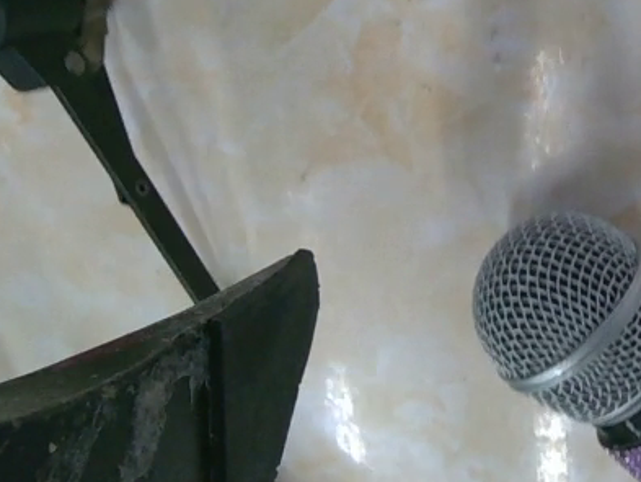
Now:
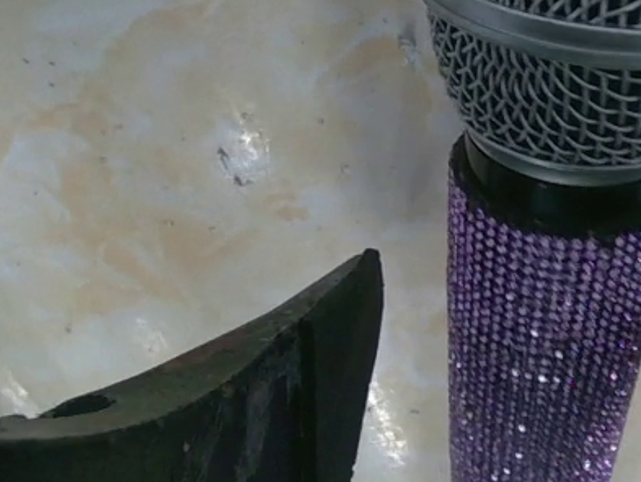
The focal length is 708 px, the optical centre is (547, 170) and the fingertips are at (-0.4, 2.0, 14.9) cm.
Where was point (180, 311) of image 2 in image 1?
[401, 173]
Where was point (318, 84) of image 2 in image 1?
out of view
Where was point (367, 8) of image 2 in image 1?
out of view
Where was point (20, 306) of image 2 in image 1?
[275, 147]
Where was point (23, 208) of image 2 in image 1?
[319, 55]
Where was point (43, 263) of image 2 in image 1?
[311, 109]
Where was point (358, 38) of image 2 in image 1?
out of view
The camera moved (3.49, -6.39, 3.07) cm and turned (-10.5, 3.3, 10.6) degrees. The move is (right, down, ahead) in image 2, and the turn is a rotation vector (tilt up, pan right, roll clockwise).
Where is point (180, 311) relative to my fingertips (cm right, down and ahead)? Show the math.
Same point in image 1: (401, 173)
Lens distortion: small
Without the rotation = (401, 173) rotated by (10.5, -3.3, -10.6) degrees = (347, 73)
Disparity in y = 73 - 311 = -238 px
Pixels from centre = 73 - 170 = -97 px
Depth = (focal length * move down - pixels from centre * move ahead) / disparity = (708 * (-6.39) - (-97) * 3.07) / (-238) = (-4524.12 - (-297.79)) / (-238) = -4226.33 / (-238) = 17.8 cm
Right of the camera = (x - centre x) * depth / focal length = (180 - 547) * 17.8 / 708 = -9.2 cm
Down from the camera = (y - centre y) * depth / focal length = (311 - 170) * 17.8 / 708 = 3.5 cm
From the fingertips = (right, down, depth) - fingertips = (-9.2, 3.5, 17.8) - (-0.4, 2.0, 14.9) = (-8.8, 1.5, 2.9) cm
Between the fingers? no
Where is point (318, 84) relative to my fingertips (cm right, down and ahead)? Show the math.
Same point in image 1: out of view, so can't triangulate
Depth ≈ 14.2 cm
Right of the camera = (x - centre x) * depth / focal length = (318 - 547) * 14.2 / 708 = -4.6 cm
Down from the camera = (y - centre y) * depth / focal length = (84 - 170) * 14.2 / 708 = -1.7 cm
From the fingertips = (right, down, depth) - fingertips = (-4.6, -1.7, 14.2) - (-0.4, 2.0, 14.9) = (-4.2, -3.7, -0.7) cm
Between the fingers? no
